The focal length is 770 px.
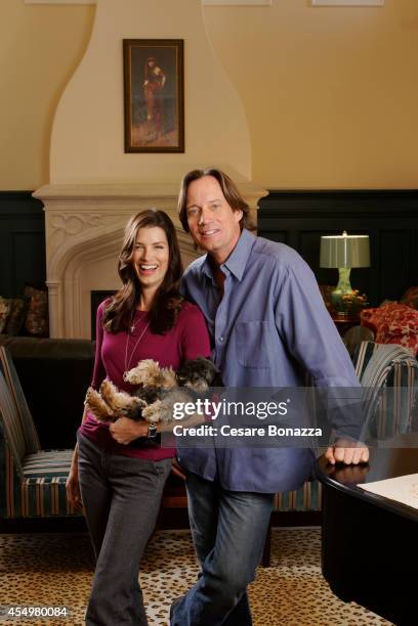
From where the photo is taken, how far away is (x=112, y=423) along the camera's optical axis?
1929 mm

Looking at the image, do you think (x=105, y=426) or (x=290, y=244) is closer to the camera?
(x=105, y=426)

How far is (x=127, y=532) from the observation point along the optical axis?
193 centimetres

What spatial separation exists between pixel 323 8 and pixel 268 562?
565cm

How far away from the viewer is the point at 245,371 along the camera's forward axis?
1.90 meters

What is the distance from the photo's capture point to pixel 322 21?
722 centimetres

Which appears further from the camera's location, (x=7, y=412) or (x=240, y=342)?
(x=7, y=412)

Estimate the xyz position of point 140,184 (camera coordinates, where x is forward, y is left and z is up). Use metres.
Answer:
(6.88, 0.61, 1.15)

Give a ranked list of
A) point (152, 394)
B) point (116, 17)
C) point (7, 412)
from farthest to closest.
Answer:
1. point (116, 17)
2. point (7, 412)
3. point (152, 394)

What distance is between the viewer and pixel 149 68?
6977mm

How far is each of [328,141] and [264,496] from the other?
5.87 metres

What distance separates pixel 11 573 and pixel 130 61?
16.6 ft

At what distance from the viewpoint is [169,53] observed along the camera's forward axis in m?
6.98

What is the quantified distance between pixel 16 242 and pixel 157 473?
572cm

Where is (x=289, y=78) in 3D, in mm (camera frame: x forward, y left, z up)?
(7238, -754, 2203)

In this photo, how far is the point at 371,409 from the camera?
9.61 feet

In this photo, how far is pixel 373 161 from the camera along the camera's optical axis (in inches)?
291

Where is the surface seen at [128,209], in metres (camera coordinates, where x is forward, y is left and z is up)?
(6.89, 0.72, 0.93)

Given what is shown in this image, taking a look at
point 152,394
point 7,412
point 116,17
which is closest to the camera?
point 152,394

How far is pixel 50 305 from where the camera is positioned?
7059 millimetres

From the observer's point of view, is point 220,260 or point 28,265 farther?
point 28,265

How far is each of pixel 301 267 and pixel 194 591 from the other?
891 mm

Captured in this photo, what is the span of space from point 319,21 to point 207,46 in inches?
44.6
